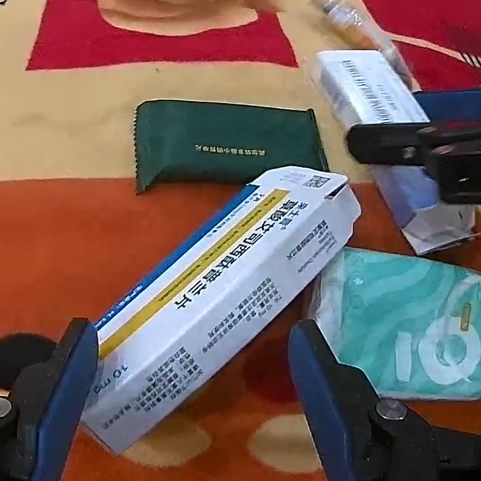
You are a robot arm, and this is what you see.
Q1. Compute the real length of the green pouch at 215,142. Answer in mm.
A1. Roughly 89 millimeters.

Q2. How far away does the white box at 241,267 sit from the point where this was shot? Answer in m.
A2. Roughly 0.13 meters.

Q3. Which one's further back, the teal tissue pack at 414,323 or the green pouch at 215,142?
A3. The green pouch.

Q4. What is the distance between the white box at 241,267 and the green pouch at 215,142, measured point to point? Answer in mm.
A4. Roughly 76 millimeters.

